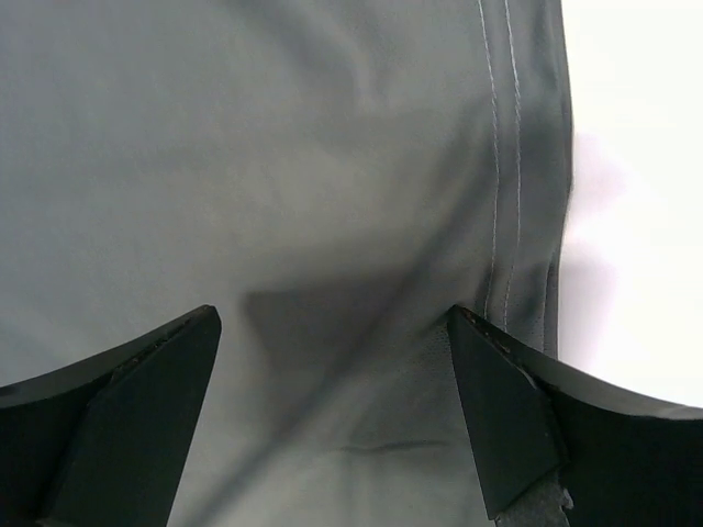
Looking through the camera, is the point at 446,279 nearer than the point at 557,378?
No

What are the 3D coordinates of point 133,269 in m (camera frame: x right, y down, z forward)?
(-0.087, 0.000, 0.171)

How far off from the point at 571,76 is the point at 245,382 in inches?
6.16

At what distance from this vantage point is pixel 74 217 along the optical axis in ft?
0.56

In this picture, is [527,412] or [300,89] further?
[300,89]

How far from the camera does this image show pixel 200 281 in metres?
0.17

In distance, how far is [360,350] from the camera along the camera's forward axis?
0.525 ft

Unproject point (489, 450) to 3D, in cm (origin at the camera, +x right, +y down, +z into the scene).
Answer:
(3.5, 4.7, 11.0)

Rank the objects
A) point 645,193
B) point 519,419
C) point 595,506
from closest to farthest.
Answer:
point 595,506 → point 519,419 → point 645,193

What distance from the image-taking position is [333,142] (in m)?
0.14

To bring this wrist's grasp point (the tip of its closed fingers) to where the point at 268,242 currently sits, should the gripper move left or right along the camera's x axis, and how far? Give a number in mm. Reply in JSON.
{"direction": "left", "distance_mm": 24}

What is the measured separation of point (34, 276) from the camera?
0.18 meters

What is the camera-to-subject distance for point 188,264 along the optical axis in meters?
0.17

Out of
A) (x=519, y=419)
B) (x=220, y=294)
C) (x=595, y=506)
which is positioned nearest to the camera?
(x=595, y=506)

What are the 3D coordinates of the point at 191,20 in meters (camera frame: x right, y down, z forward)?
(-0.053, -0.083, 0.140)

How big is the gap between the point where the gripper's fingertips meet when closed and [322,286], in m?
0.01

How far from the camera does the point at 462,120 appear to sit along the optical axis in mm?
132

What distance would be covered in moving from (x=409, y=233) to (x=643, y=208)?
0.233ft

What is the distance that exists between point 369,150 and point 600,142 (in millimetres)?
69

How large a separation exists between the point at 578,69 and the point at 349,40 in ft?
0.22

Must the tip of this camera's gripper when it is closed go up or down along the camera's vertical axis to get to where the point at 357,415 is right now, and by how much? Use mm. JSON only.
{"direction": "down", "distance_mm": 41}

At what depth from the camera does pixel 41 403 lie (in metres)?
0.07

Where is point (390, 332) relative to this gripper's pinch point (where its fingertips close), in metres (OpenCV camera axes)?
(0.020, 0.006, 0.006)

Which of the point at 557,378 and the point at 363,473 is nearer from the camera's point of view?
the point at 557,378

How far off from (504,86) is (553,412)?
0.10 meters

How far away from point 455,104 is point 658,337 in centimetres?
10.0

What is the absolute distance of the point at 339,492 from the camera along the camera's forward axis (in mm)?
182
